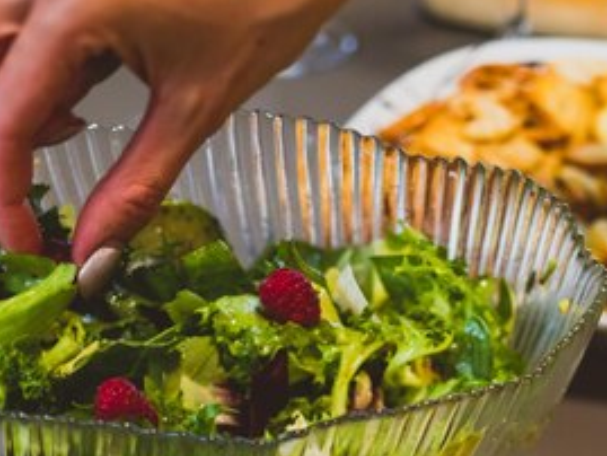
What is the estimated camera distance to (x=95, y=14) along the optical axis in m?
0.74

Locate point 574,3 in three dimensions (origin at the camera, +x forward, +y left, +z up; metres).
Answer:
(1.45, -0.19, 0.16)

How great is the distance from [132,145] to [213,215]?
0.18m

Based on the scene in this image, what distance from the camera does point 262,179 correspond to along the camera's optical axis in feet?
3.32

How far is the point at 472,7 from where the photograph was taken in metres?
1.46

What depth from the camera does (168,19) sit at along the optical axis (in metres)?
0.75

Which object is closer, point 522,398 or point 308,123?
point 522,398

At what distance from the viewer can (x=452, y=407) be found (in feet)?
2.51

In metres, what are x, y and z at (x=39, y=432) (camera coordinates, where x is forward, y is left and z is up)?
(0.74, 0.09, -0.07)

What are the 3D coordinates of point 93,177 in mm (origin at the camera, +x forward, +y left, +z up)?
(1008, 100, 24)

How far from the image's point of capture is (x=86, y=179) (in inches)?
39.7

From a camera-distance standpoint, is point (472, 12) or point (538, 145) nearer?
point (538, 145)

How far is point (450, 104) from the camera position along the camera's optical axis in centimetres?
120

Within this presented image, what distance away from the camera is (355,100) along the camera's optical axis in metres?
1.33

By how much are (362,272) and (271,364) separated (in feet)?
0.42

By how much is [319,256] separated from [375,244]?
0.03 m

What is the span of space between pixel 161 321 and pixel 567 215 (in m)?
0.19

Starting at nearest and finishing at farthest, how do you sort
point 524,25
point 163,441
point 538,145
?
1. point 163,441
2. point 538,145
3. point 524,25

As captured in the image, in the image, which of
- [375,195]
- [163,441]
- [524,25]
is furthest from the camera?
[524,25]

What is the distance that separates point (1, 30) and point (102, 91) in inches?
19.4

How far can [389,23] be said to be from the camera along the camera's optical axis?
1.47m

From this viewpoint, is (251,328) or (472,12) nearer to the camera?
(251,328)

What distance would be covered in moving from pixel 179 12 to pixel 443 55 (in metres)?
0.64
